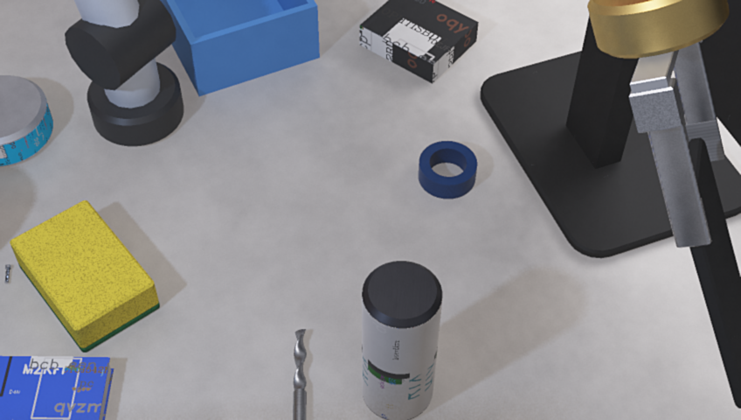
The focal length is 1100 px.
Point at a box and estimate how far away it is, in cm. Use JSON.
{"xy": [418, 36], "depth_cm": 102.8}
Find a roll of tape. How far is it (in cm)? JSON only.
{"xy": [444, 183], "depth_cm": 92.6}
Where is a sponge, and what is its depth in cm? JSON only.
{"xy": [86, 275], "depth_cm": 84.5}
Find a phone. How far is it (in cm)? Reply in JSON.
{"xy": [718, 270], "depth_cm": 62.8}
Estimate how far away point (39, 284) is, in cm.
84.5
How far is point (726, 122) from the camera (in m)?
0.786
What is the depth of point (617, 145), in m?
0.934
